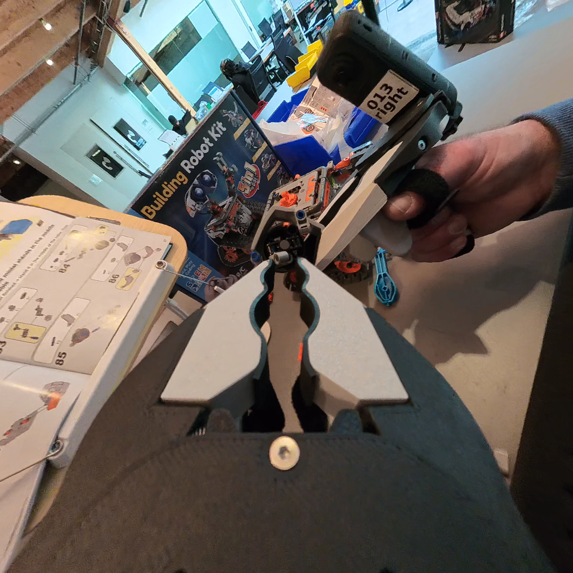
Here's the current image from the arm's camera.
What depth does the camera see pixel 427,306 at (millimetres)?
Approximately 264mm
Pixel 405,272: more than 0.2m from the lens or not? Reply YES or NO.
YES
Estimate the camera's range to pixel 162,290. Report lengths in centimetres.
Approximately 29.3cm
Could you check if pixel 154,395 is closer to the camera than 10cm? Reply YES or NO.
YES
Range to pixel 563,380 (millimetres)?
Approximately 168mm
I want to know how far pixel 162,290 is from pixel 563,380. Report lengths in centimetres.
Approximately 37.2cm
